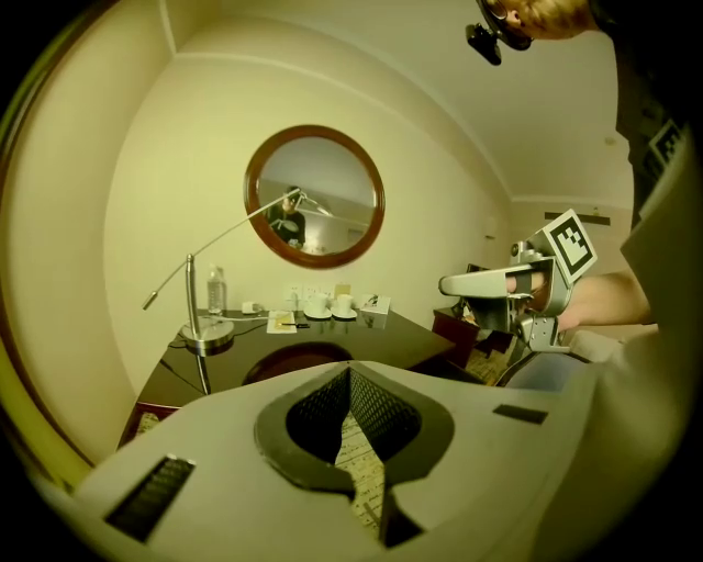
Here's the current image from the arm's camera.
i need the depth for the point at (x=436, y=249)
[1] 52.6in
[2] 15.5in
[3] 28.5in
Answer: [1]
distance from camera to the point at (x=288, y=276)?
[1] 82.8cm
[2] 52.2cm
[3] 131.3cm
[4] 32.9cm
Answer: [1]
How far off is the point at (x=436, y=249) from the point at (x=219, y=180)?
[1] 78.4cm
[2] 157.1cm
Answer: [2]
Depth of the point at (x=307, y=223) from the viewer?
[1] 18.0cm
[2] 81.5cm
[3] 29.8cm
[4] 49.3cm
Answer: [2]
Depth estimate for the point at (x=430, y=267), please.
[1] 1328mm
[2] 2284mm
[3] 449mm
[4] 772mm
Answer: [1]
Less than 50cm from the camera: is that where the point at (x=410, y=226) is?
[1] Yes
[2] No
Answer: [2]
